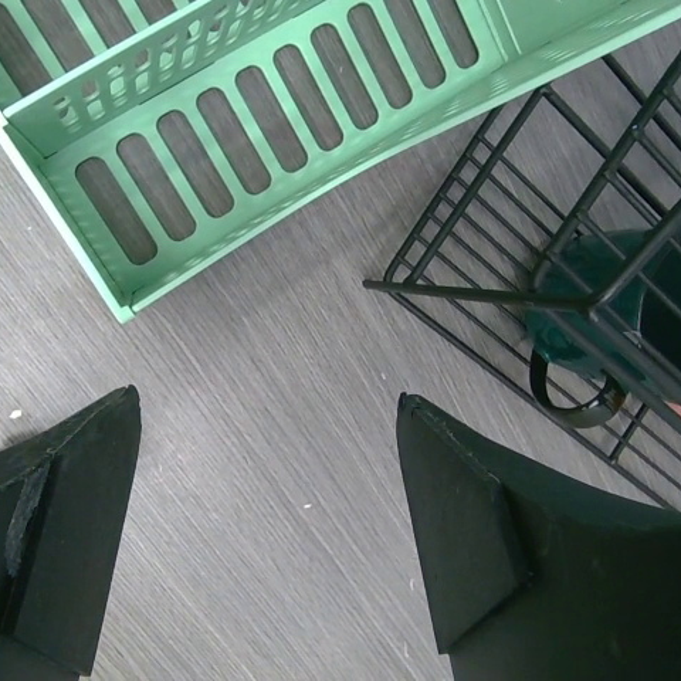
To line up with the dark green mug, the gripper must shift right.
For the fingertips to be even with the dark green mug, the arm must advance 14.6 centimetres.
